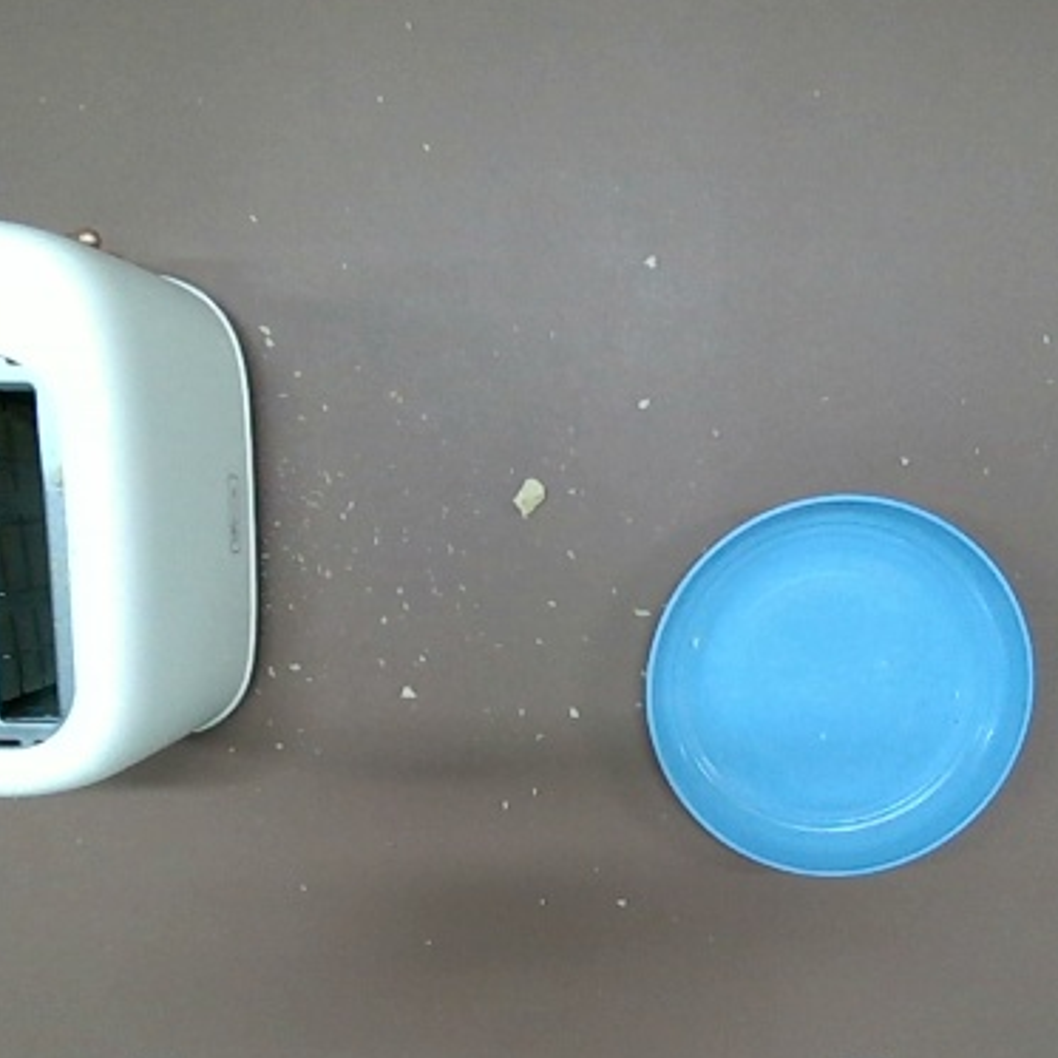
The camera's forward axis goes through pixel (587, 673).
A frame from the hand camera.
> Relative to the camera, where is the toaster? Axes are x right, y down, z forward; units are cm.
-19.0, -10.5, 40.7
